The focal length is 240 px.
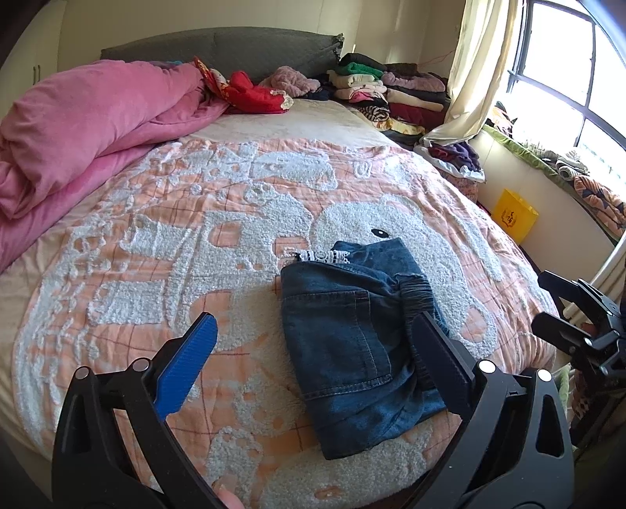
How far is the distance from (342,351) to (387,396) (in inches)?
2.16

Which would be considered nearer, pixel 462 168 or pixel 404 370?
pixel 404 370

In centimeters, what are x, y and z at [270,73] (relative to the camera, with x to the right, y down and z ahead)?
(-33.0, -140.4, 153.3)

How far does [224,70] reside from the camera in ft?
4.662

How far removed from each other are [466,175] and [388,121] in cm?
67.1

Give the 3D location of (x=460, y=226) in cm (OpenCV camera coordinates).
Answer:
(30.7, -4.8, 43.1)

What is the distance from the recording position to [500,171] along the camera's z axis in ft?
4.342

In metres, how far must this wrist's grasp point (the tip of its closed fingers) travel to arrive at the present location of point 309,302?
0.092

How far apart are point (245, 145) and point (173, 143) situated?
0.224 metres

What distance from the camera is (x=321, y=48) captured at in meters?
1.512

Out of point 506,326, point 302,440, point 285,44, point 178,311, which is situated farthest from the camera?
point 285,44

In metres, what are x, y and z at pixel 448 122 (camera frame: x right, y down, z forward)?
(1.025, -0.958, 1.424)

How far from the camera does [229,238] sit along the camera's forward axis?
31.9 centimetres

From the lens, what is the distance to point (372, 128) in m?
1.040

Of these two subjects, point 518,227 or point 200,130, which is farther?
point 518,227

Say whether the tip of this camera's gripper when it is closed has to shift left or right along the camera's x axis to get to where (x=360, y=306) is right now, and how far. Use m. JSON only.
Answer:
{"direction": "right", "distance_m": 0.045}

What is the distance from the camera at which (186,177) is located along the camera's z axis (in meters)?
0.410

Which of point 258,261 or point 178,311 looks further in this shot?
point 258,261

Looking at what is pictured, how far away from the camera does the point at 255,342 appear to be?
0.717 feet

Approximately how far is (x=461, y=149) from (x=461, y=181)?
272 mm

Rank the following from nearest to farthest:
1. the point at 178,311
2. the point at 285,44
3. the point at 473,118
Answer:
the point at 178,311 < the point at 473,118 < the point at 285,44

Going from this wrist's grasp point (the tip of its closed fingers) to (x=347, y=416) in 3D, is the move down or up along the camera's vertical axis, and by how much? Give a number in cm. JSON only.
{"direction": "down", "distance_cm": 9.1}

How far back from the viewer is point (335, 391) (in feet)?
0.542

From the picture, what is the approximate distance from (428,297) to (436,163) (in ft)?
4.894

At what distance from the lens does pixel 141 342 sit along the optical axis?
0.187 metres

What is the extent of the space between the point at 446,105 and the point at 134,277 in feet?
7.058

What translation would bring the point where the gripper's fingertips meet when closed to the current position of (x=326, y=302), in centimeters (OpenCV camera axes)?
(1.3, 1.4, 8.9)
